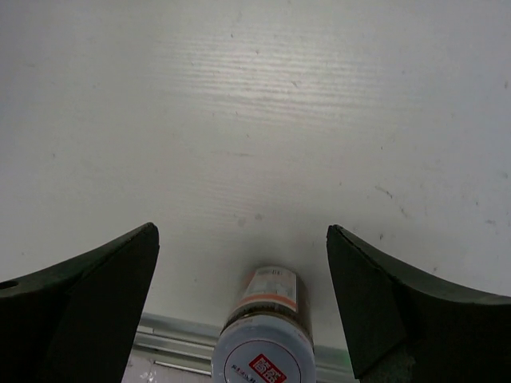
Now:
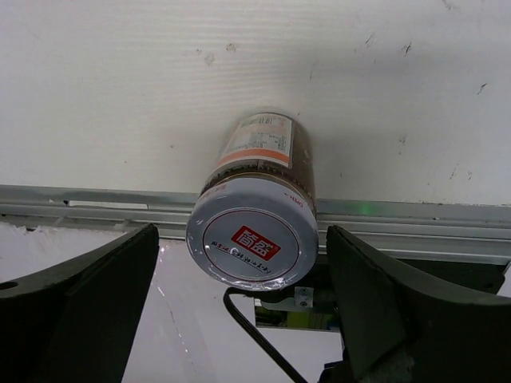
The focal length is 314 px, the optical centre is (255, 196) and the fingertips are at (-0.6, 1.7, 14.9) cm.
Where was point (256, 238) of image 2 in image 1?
[269, 366]
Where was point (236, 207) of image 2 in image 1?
[257, 337]
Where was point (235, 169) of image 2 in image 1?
[257, 307]
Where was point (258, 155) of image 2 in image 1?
[274, 299]
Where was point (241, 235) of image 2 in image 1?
[257, 362]
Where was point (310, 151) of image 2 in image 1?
[309, 301]
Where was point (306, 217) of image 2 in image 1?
[308, 352]
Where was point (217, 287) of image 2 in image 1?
out of view
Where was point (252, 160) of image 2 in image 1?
[270, 302]
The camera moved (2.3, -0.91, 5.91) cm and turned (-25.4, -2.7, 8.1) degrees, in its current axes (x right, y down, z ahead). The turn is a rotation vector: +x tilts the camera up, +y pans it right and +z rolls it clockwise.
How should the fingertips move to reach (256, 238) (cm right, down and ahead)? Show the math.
Match in image 1: (269, 366)
Lens distortion: small
Without the rotation = (269, 366) rotated by (25.4, 2.7, -8.1) degrees = (293, 209)
Shift in x = 293 - 256 = 37 px
Pixels from centre = 293 - 255 = 38 px
Depth = (focal length × move right - pixels from centre × move ahead) / shift = (314 × 2.3 - 38 × 5.91) / 37 = (722.2 - 224.58) / 37 = 497.62 / 37 = 13.4 cm
Right of the camera = (x - centre x) × depth / focal length = (256 - 255) × 13.4 / 314 = 0.0 cm
Down from the camera = (y - centre y) × depth / focal length = (238 - 196) × 13.4 / 314 = 1.8 cm
From the fingertips = (right, down, depth) - fingertips = (0.0, 1.8, 13.4) - (-0.6, 1.7, 14.9) = (0.6, 0.1, -1.5) cm
Would closing now pinch that exact spot? maybe
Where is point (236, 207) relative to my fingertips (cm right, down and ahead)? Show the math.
Match in image 1: (257, 337)
Lens distortion: small
Without the rotation = (257, 337) rotated by (25.4, 2.7, -8.1) degrees = (280, 187)
Shift in x = 280 - 236 = 44 px
Pixels from centre = 280 - 255 = 25 px
Depth = (focal length × move right - pixels from centre × move ahead) / shift = (314 × 2.3 - 25 × 5.91) / 44 = (722.2 - 147.75) / 44 = 574.45 / 44 = 13.1 cm
Right of the camera = (x - centre x) × depth / focal length = (236 - 255) × 13.1 / 314 = -0.8 cm
Down from the camera = (y - centre y) × depth / focal length = (207 - 196) × 13.1 / 314 = 0.5 cm
From the fingertips = (right, down, depth) - fingertips = (-0.8, 0.5, 13.1) - (-0.6, 1.7, 14.9) = (-0.2, -1.2, -1.8) cm
Would closing now pinch that exact spot? no
